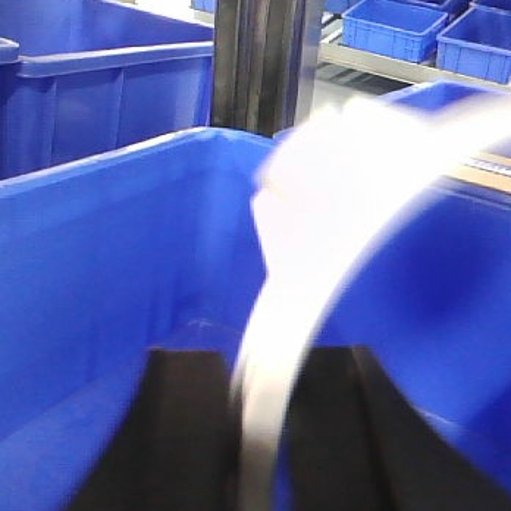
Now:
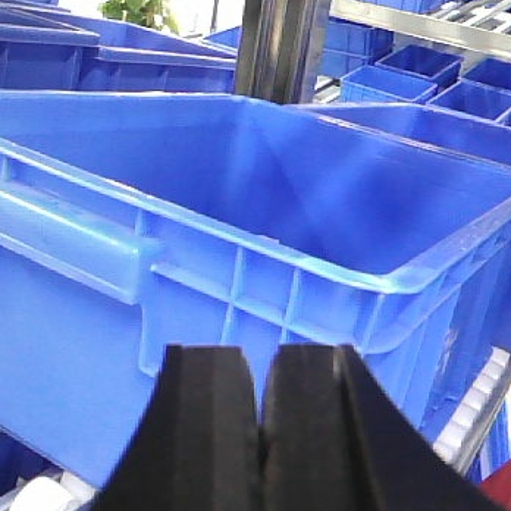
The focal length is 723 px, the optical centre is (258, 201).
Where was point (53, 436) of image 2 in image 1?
out of view
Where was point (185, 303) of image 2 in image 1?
out of view
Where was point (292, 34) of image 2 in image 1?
[281, 10]
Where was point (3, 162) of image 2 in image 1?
out of view
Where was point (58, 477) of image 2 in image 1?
out of view
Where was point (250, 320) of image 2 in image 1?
out of view
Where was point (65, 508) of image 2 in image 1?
out of view
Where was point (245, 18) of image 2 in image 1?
out of view
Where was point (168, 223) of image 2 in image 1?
out of view
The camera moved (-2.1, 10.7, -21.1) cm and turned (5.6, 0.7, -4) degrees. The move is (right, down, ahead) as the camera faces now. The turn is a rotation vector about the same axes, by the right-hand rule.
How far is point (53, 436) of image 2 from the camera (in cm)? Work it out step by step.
In image 1: out of view, so can't triangulate
Estimated depth ≈ 38.6 cm
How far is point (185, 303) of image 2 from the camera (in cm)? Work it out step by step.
In image 1: out of view, so can't triangulate
Estimated depth ≈ 32.5 cm
